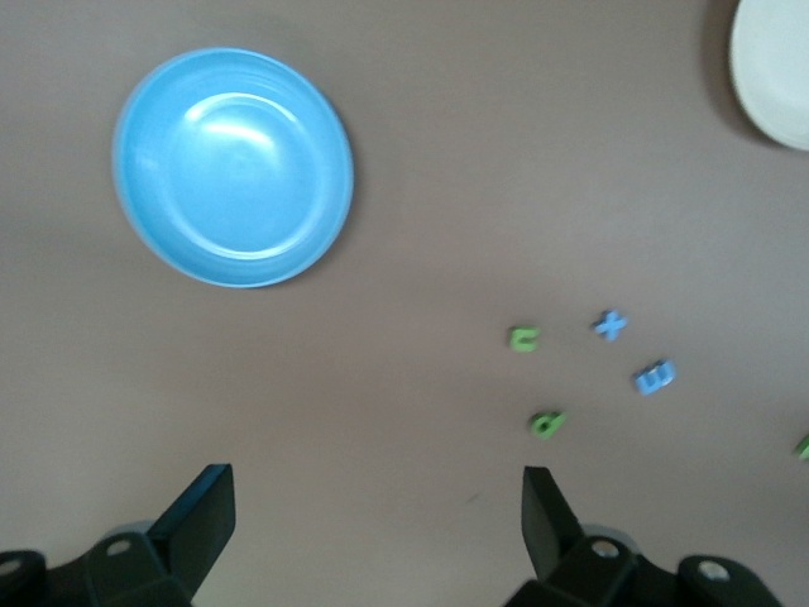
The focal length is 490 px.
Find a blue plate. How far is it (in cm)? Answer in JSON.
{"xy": [234, 170], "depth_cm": 43.8}
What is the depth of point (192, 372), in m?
0.488
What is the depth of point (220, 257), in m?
0.452
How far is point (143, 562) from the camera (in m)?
0.100
